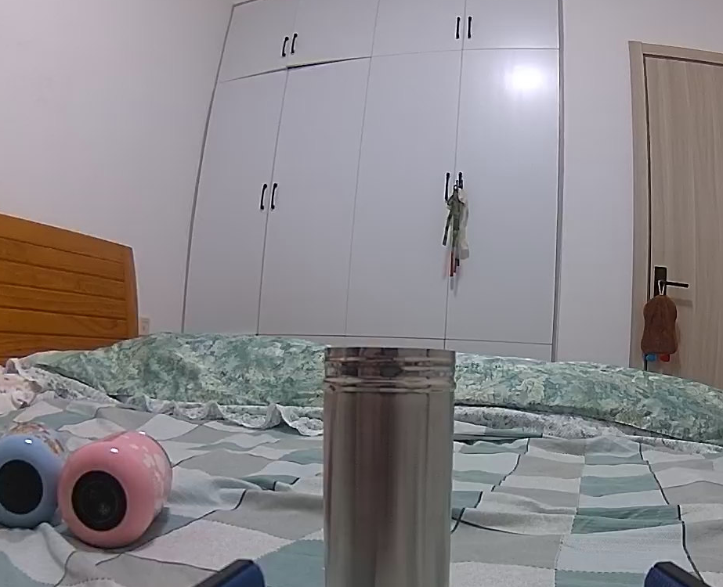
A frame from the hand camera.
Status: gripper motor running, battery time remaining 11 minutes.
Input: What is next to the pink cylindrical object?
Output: a blue cylindrical object
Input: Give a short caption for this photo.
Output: A shiny metal cylinder stands in front of a bed with checked bedding in a bedroom with white wardrobes.
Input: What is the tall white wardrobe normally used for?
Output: It is used for storing clothes and other belongings.
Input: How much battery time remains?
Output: 11 minutes
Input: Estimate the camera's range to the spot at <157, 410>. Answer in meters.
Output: 1.15 metres
